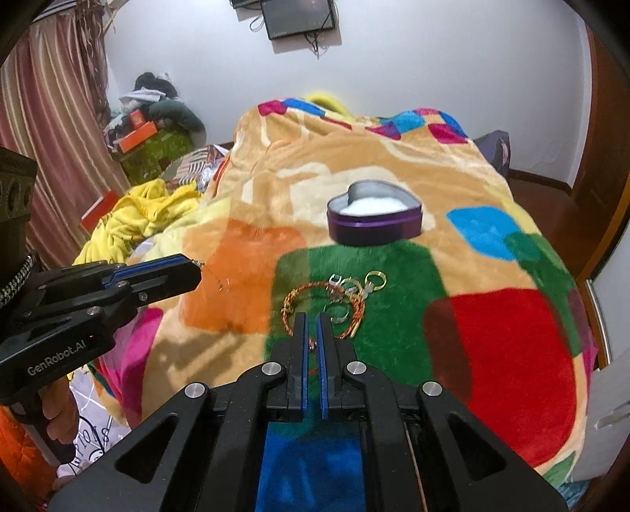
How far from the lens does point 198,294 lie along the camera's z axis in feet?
0.664

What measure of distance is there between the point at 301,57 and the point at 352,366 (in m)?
1.613

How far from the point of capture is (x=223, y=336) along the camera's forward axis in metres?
0.177

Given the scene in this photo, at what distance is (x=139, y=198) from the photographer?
0.562 meters

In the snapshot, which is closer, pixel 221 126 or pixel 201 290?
pixel 201 290

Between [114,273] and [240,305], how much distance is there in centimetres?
10.6

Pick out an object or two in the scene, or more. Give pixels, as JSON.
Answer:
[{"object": "red-and-gold braided bracelet", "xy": [293, 301]}, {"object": "blanket", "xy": [512, 335]}]

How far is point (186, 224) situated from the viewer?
13.28 inches

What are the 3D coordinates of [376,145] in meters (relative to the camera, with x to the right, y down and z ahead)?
(0.123, -0.204, 0.386)

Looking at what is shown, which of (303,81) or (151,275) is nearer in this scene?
(151,275)

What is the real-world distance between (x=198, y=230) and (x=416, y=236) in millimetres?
237

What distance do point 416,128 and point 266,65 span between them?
113.4 cm

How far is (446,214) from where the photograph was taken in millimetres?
258

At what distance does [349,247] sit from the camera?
0.247 meters

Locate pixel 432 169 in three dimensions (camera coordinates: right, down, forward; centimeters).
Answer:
(20.2, -14.6, 33.4)

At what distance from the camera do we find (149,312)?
0.723 feet

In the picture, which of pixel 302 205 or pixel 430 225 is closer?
pixel 430 225

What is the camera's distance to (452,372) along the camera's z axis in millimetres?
133
